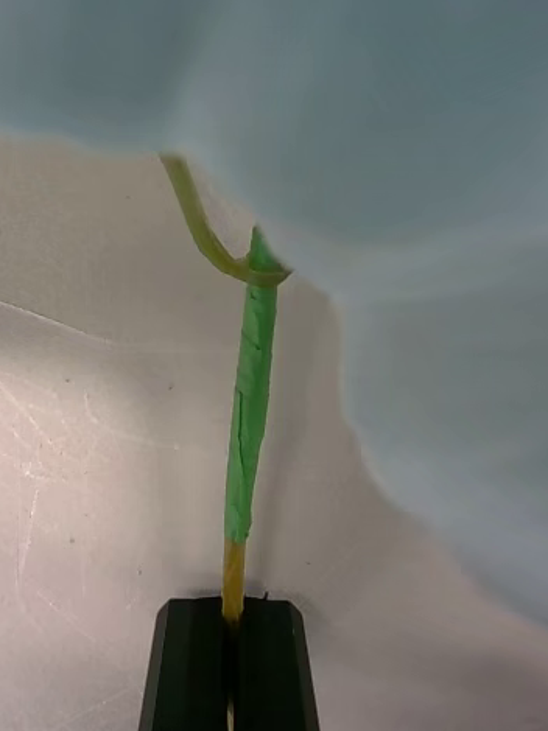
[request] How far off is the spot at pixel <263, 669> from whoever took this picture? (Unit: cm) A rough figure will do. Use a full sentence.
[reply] Relative to the camera, the spot at pixel <263, 669> sits at a depth of 9 cm.
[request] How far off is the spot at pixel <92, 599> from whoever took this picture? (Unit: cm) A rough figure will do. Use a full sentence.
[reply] Relative to the camera, the spot at pixel <92, 599> sits at a depth of 11 cm.
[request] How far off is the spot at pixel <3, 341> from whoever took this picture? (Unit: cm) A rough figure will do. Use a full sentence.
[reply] Relative to the camera, the spot at pixel <3, 341> sits at a depth of 10 cm.
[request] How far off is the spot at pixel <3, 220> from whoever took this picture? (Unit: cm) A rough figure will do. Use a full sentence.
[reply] Relative to the camera, the spot at pixel <3, 220> sits at a depth of 9 cm.
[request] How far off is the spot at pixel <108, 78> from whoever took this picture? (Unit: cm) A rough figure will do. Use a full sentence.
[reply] Relative to the camera, the spot at pixel <108, 78> sits at a depth of 8 cm.
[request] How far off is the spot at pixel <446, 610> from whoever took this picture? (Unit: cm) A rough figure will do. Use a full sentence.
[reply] Relative to the camera, the spot at pixel <446, 610> sits at a depth of 11 cm.
